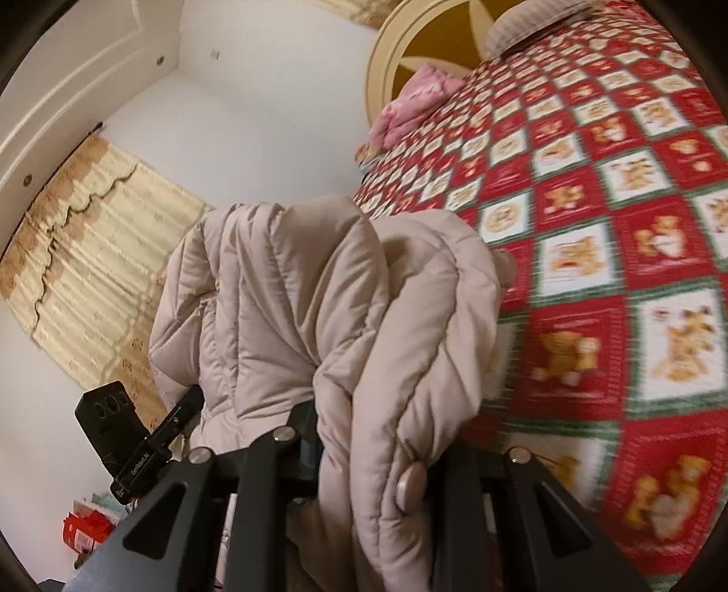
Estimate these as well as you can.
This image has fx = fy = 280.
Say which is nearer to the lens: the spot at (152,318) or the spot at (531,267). the spot at (531,267)
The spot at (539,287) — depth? roughly 20.6 cm
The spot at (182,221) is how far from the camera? roughly 148.2 cm
